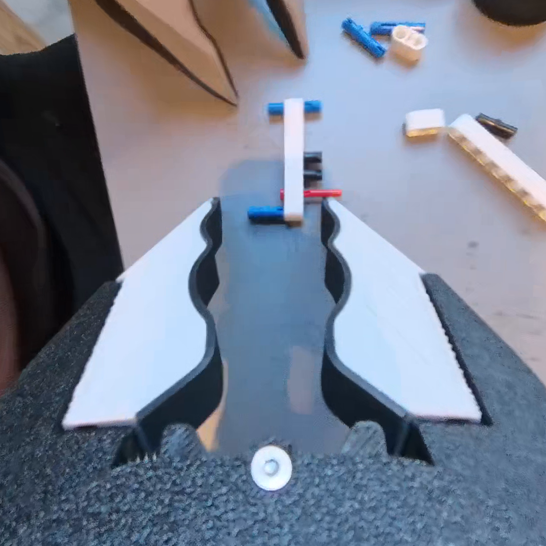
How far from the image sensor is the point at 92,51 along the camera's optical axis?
17.3cm

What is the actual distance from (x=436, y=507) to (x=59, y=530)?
0.049 metres

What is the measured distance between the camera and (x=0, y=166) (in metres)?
0.269

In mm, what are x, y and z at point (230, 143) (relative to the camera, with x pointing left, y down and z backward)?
(19, -62, -160)

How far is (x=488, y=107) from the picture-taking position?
0.481 ft

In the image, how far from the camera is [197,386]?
7.1cm

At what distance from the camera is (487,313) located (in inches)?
5.56

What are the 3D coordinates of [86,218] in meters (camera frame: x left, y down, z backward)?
(0.148, -0.046, -0.281)

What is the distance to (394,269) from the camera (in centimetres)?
9.8

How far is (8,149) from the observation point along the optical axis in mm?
288

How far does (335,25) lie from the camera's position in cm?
15.8

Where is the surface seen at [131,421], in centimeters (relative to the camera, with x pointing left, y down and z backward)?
(2.4, 2.5, -6.5)

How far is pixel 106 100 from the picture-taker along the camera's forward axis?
0.170 meters
